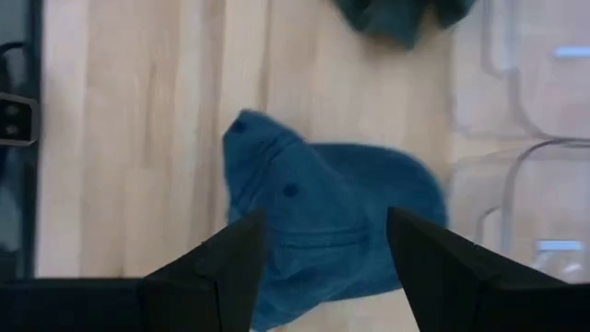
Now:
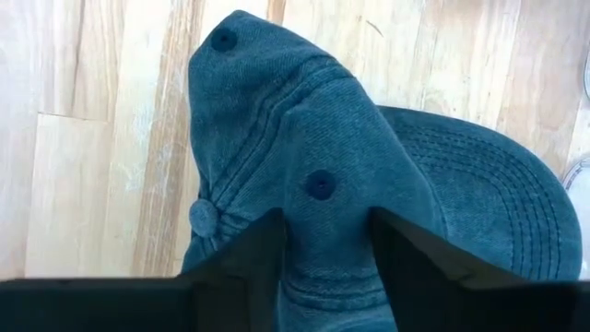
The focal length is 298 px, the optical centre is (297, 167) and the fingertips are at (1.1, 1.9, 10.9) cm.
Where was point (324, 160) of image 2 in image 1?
[292, 182]
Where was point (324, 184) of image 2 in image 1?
[293, 193]
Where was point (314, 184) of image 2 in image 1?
[287, 190]
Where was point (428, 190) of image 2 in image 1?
[346, 189]
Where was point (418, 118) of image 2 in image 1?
[351, 150]
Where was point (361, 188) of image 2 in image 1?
[311, 193]
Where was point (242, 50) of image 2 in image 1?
[248, 131]
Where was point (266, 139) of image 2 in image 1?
[263, 172]
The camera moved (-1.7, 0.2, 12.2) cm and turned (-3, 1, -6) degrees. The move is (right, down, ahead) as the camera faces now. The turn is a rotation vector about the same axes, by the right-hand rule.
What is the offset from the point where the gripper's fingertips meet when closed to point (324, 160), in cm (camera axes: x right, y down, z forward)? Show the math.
In image 1: (292, 182)
Lens distortion: small
With the camera's turn undone = (292, 182) rotated by (3, -1, 6) degrees = (286, 166)
Disparity in x = 286 − 324 = -38 px
Pixels from centre = 286 − 297 = -11 px
Depth = (focal length × move right − pixels from centre × move ahead) ÷ disparity = (298 × (-1.7) − (-11) × 12.2) ÷ (-38) = (-506.6 − (-134.2)) ÷ (-38) = -372.4 ÷ (-38) = 9.8 cm
Right of the camera = (x − centre x) × depth ÷ focal length = (324 − 297) × 9.8 ÷ 298 = 0.9 cm
Down from the camera = (y − centre y) × depth ÷ focal length = (160 − 167) × 9.8 ÷ 298 = -0.2 cm
From the fingertips = (right, down, depth) − fingertips = (0.9, -0.2, 9.8) − (1.1, 1.9, 10.9) = (-0.2, -2.1, -1.1) cm
Between the fingers? no
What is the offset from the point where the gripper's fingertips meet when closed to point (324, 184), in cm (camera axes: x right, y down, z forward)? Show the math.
In image 1: (293, 193)
Lens distortion: small
With the camera's turn undone = (293, 193) rotated by (3, -1, 6) degrees = (286, 177)
Disparity in x = 286 − 324 = -38 px
Pixels from centre = 286 − 297 = -11 px
Depth = (focal length × move right − pixels from centre × move ahead) ÷ disparity = (298 × (-1.7) − (-11) × 12.2) ÷ (-38) = (-506.6 − (-134.2)) ÷ (-38) = -372.4 ÷ (-38) = 9.8 cm
Right of the camera = (x − centre x) × depth ÷ focal length = (324 − 297) × 9.8 ÷ 298 = 0.9 cm
Down from the camera = (y − centre y) × depth ÷ focal length = (184 − 167) × 9.8 ÷ 298 = 0.6 cm
From the fingertips = (right, down, depth) − fingertips = (0.9, 0.6, 9.8) − (1.1, 1.9, 10.9) = (-0.2, -1.3, -1.1) cm
Between the fingers? maybe
